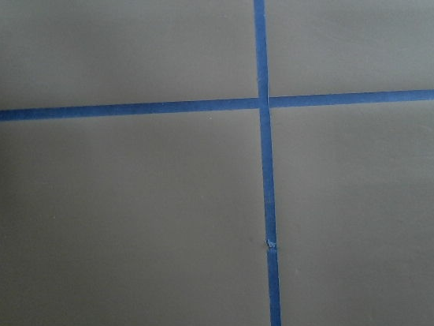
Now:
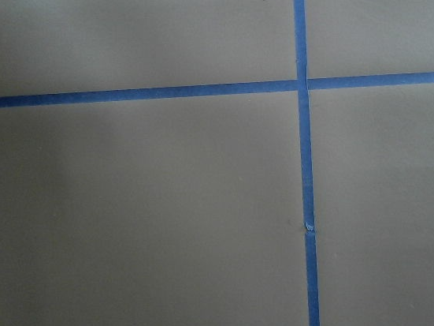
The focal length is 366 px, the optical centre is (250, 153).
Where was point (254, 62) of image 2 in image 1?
[216, 80]
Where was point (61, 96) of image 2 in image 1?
[11, 113]
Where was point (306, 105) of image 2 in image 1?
[267, 123]
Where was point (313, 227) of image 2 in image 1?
[275, 244]
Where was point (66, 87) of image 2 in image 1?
[17, 103]
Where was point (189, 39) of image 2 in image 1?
[148, 55]
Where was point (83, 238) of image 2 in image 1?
[36, 261]
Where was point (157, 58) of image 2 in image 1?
[115, 74]
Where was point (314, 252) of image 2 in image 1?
[276, 268]
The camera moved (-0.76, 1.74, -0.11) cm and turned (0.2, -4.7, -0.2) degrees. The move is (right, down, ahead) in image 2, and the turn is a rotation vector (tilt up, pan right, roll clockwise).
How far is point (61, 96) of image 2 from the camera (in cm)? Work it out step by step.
Match in image 1: (11, 113)
Lens distortion: small
With the camera's turn undone = (11, 113) rotated by (-0.2, 4.7, 0.2) degrees = (52, 115)
Parallax in y = 115 - 96 = 19 px
Pixels from centre = 115 - 153 = -38 px
Depth = (focal length * move down - pixels from centre * move ahead) / parallax = (366 * 1.74 - (-38) * (-0.11)) / 19 = (636.84 - 4.18) / 19 = 632.66 / 19 = 33.3 cm
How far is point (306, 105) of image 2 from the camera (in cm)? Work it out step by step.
Match in image 1: (267, 123)
Lens distortion: small
With the camera's turn undone = (267, 123) rotated by (-0.2, 4.7, 0.2) degrees = (297, 124)
Parallax in y = 124 - 105 = 19 px
Pixels from centre = 124 - 153 = -29 px
Depth = (focal length * move down - pixels from centre * move ahead) / parallax = (366 * 1.74 - (-29) * (-0.11)) / 19 = (636.84 - 3.19) / 19 = 633.65 / 19 = 33.4 cm
